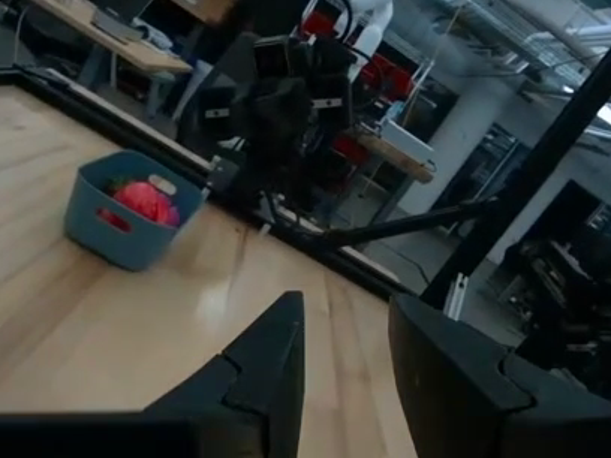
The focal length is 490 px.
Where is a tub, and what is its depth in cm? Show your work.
Pixel: (132, 207)
Opposite edges: (76, 179), (175, 236)
Span in the image = sqrt((175 - 76)^2 + (236 - 179)^2) = 114 px
Physical span ≈ 9.7 cm
Distance = focal length * physical span / span in the image = 490 * 9.7 / 114 = 41.7 cm
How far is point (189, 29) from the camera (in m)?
4.115
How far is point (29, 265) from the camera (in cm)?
37.8
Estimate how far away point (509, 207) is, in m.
0.769
